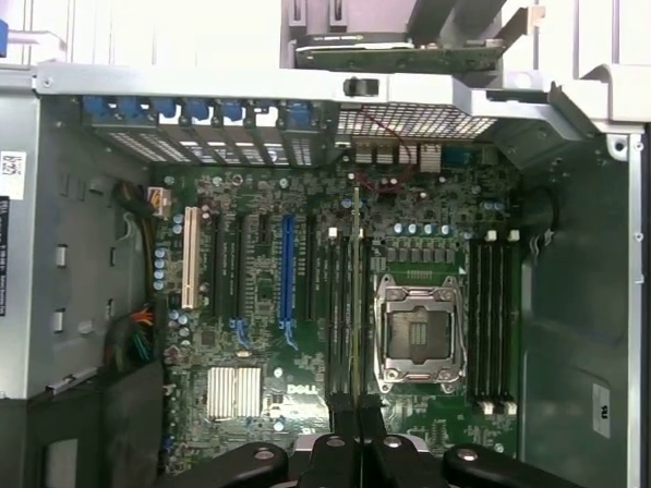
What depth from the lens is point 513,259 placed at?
37.6cm

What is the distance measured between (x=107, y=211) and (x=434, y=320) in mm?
274

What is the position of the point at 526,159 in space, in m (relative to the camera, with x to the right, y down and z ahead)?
(0.147, -0.062, 0.311)

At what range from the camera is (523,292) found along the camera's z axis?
0.373 metres

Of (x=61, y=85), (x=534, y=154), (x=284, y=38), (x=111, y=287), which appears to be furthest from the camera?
(x=284, y=38)

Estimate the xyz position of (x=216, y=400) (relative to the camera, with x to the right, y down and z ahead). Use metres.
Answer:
(-0.092, 0.133, 0.363)

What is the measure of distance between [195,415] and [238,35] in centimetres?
34.7

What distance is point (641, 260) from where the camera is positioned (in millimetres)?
229

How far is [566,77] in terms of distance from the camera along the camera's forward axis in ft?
1.339

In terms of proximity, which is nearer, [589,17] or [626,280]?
[626,280]

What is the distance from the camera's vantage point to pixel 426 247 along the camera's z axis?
0.376 meters

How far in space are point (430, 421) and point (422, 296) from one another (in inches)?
4.32

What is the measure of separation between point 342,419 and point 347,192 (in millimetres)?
278

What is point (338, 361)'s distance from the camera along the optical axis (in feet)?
1.211

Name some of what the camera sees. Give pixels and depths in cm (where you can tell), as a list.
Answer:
- CPU socket (423, 330): 37.2 cm
- ram (356, 297)

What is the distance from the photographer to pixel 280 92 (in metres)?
0.230

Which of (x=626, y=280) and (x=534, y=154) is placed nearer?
(x=626, y=280)

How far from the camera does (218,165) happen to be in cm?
37.8
